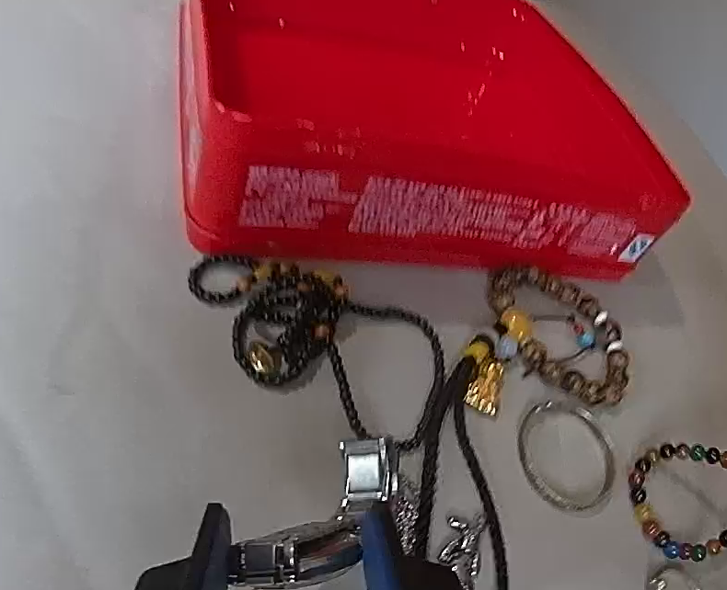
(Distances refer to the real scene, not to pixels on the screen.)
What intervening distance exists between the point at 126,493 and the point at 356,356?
3.88 inches

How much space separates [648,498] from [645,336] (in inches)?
3.91

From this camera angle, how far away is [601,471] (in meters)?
0.22

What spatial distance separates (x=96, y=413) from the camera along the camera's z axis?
16.3cm

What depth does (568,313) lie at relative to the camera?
0.27 metres

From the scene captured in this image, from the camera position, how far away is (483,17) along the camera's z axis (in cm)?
39.3

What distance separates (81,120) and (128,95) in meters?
0.03

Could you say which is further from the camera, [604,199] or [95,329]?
[604,199]

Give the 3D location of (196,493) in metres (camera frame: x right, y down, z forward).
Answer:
(-0.051, 0.060, 0.159)

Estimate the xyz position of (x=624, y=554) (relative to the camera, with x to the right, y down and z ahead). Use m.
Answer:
(0.112, 0.102, 0.198)

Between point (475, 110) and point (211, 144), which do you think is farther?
point (475, 110)

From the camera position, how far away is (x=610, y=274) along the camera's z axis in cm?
29.8

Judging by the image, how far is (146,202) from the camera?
0.22m

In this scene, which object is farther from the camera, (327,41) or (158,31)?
(327,41)

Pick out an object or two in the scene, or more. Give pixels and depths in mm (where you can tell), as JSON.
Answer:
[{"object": "bangle", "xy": [566, 454]}, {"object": "red box", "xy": [480, 225], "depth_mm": 239}, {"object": "watch", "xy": [296, 546], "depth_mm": 117}]

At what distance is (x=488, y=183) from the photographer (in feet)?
0.72

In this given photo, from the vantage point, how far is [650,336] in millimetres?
290

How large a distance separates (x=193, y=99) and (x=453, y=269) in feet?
0.45
